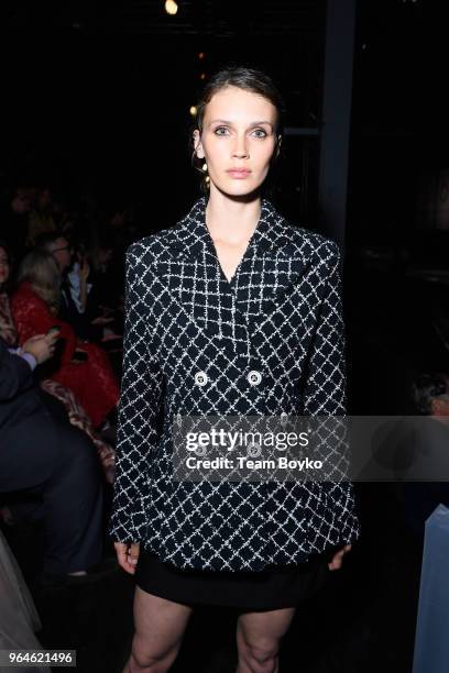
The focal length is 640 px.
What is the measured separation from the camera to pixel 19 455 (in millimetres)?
2734

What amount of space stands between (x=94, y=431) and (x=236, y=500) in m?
2.10

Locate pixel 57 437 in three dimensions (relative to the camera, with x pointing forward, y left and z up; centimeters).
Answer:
(283, 73, -44)

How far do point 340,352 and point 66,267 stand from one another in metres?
3.47

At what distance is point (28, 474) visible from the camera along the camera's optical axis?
9.16 ft

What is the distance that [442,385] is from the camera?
3137mm

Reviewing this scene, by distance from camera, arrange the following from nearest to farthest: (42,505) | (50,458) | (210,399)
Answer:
(210,399)
(50,458)
(42,505)

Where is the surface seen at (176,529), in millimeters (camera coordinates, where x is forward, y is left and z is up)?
(1448, 108, -434)

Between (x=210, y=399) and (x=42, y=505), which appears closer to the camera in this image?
(x=210, y=399)

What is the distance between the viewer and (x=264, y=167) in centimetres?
150

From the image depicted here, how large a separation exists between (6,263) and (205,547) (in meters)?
2.16

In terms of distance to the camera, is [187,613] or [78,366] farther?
[78,366]

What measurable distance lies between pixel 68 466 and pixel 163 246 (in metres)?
1.68

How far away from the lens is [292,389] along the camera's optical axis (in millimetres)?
1534

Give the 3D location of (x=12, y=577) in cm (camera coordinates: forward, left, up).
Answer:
(220, 72, -82)

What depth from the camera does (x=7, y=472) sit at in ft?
8.97

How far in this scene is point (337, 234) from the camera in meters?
3.81

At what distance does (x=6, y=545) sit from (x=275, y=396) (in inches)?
51.0

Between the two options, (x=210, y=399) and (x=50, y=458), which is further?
(x=50, y=458)

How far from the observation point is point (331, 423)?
5.23 ft

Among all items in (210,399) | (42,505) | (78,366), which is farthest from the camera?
(78,366)

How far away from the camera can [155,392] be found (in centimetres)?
163

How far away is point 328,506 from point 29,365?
1.64 m
